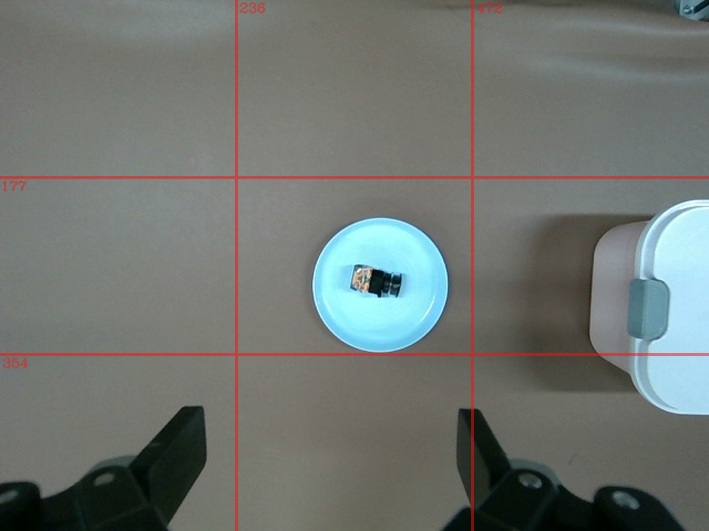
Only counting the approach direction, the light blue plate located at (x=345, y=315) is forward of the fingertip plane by 44.1cm.
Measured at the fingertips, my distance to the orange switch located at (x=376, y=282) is 41.8cm.
